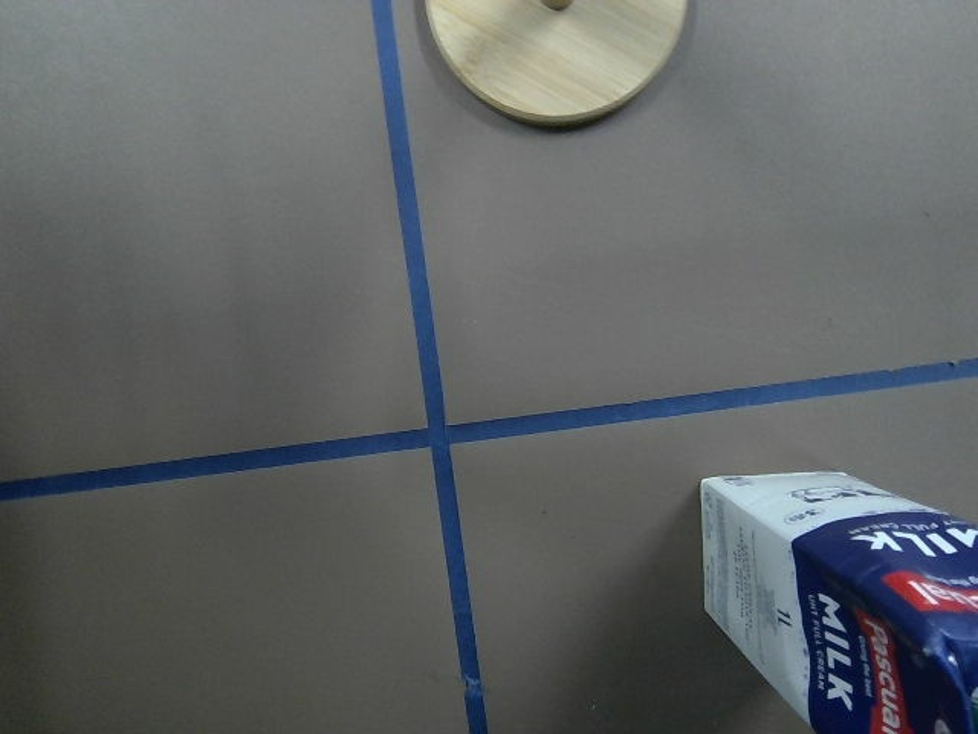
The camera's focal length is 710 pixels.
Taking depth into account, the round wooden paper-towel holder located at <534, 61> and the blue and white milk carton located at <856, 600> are 266 millimeters apart.
